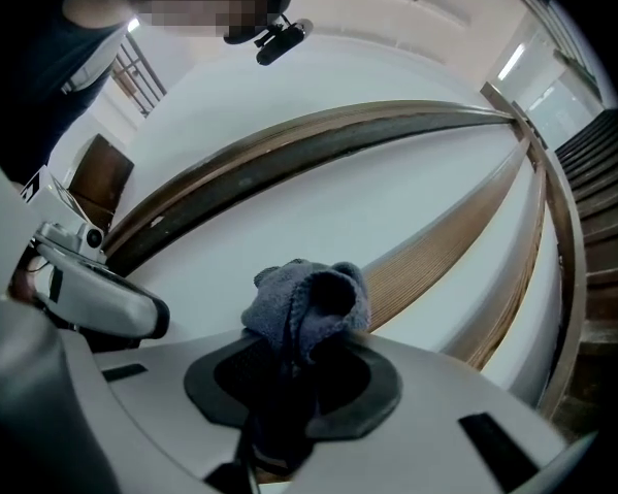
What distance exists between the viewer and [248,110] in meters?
0.287

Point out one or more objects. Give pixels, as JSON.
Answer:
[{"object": "handrail", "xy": [313, 132]}, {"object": "cloth", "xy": [306, 295]}, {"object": "wooden skirting band", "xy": [456, 257]}]

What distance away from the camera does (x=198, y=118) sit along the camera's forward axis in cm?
26.7

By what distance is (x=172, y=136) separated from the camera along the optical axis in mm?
259

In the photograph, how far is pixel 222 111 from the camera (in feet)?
0.908

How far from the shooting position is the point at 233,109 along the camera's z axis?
28.0cm
